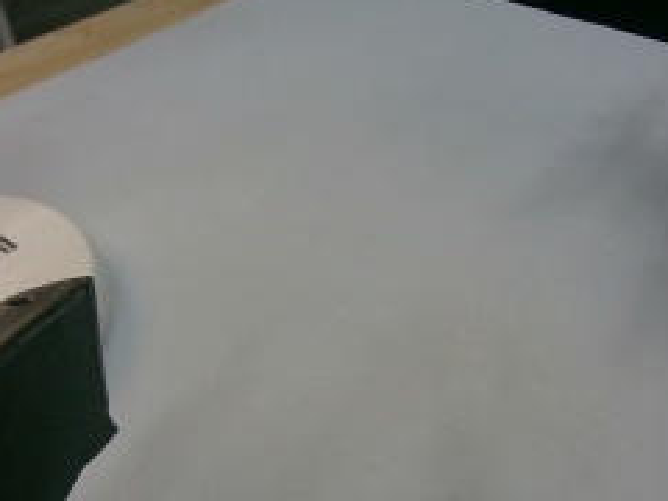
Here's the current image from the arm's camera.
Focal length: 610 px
Estimate depth: the point at (x=160, y=212). (in centimeters) Return JSON.
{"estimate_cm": 29.8}
How far do you reckon the point at (x=160, y=212) is from the point at (x=168, y=327) (centimeters)? Return JSON.
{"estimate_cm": 7.4}
Distance of the point at (x=168, y=327) from the lens (centimeters)? Return JSON.
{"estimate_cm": 24.6}
Next: depth of the point at (x=496, y=251) minus depth of the point at (x=251, y=388). (in centimeters) Return JSON.
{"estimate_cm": 6.1}
